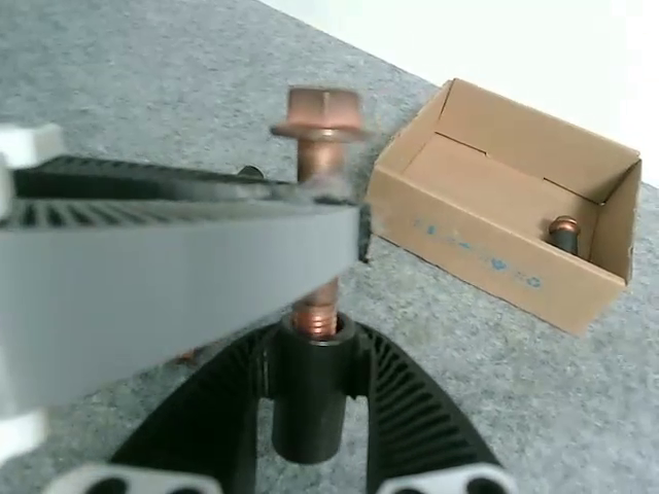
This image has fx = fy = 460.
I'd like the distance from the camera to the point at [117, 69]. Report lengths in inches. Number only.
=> 15.5
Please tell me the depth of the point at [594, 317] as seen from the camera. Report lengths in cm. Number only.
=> 26.8
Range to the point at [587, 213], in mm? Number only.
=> 370
